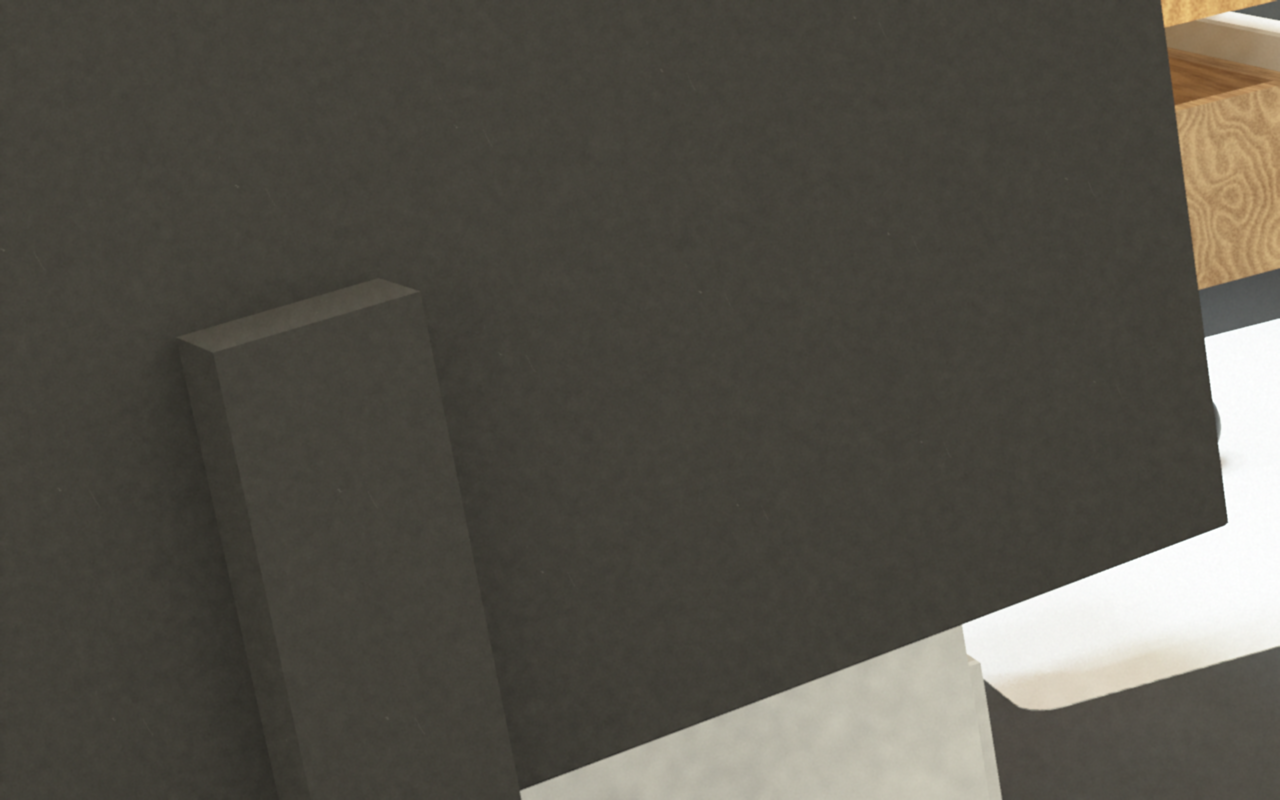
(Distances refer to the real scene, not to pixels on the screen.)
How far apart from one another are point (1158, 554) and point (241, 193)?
2.081 ft

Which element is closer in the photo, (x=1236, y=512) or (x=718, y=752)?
(x=718, y=752)

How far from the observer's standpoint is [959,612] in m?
0.90

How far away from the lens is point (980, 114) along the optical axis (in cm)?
87.7

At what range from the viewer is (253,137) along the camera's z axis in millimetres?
776

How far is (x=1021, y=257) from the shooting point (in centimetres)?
89.1

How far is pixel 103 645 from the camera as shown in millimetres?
779

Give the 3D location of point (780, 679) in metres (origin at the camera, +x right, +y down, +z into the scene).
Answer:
(0.039, 0.077, 0.876)

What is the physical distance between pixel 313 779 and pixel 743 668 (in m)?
0.14

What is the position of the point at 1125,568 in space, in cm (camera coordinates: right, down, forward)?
(20.0, 6.9, 130.8)

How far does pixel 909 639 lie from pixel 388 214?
0.20 metres

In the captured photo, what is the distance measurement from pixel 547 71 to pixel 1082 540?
22.3 centimetres

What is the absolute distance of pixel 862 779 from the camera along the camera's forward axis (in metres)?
0.99

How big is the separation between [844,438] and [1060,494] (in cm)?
7.7

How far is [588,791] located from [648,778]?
1.9 cm

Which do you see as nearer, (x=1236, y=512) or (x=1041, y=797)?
(x=1041, y=797)

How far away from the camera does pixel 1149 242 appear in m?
0.91

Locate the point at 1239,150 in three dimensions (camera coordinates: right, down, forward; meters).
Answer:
(0.190, -0.079, 1.008)

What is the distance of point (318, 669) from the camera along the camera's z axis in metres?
0.78

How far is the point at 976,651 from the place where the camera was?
124.8 centimetres

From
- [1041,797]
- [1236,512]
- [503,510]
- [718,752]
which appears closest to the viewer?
[503,510]

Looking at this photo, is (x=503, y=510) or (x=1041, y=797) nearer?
(x=503, y=510)

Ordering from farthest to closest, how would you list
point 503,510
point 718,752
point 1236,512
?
point 1236,512, point 718,752, point 503,510
